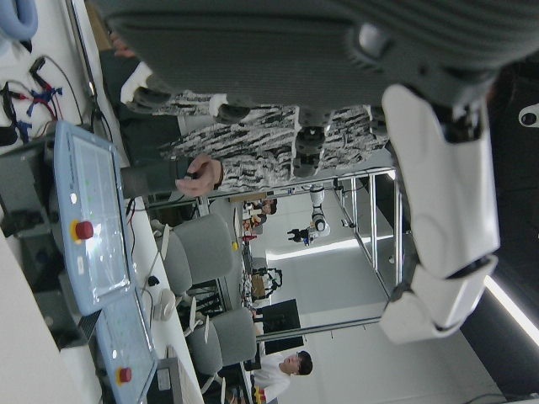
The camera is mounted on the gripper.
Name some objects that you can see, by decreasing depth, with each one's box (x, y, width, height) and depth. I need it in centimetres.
1. gray office chair: [163, 215, 71, 80], 208.9 cm
2. blue foam ring: [0, 0, 38, 40], 54.7 cm

